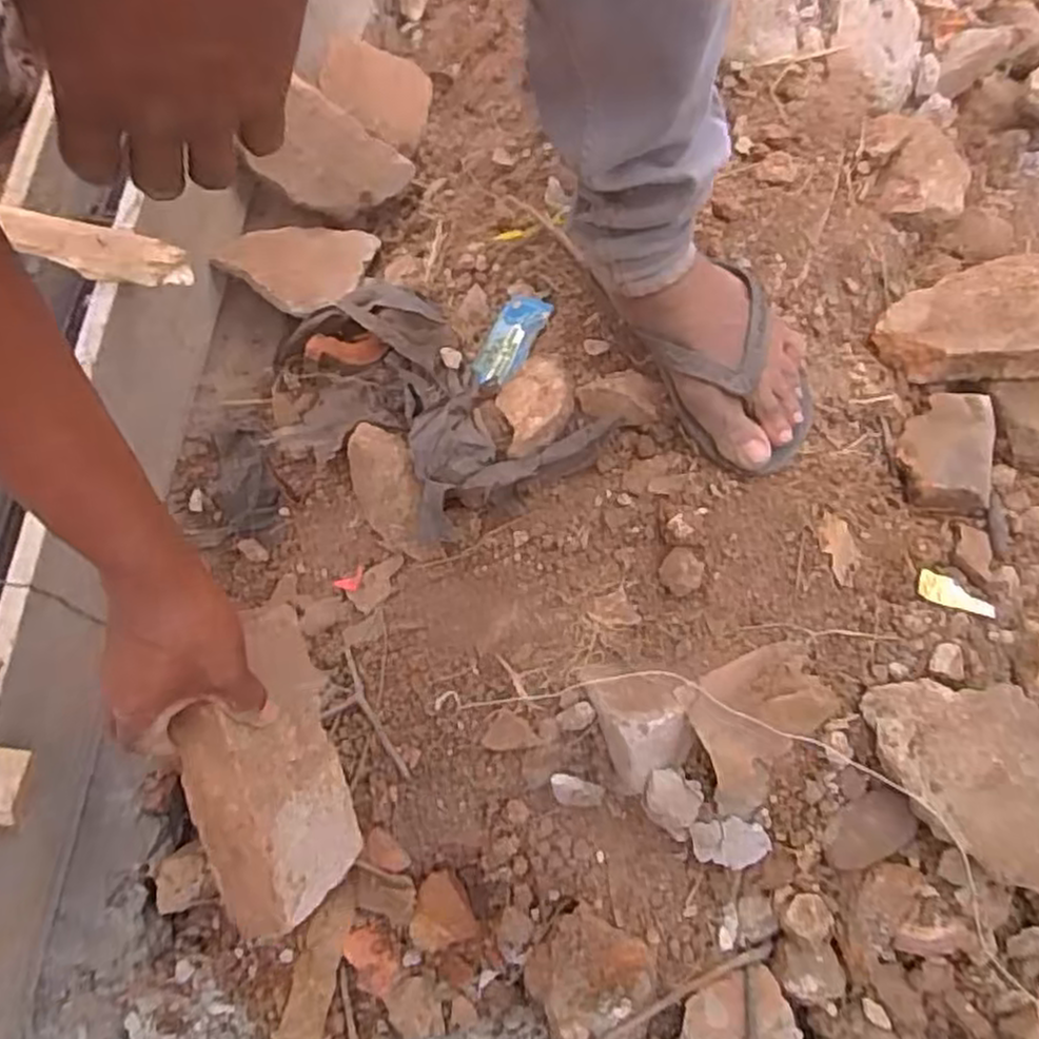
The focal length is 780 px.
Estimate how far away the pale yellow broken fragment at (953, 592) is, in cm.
55.5
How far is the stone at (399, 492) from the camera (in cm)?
66.5
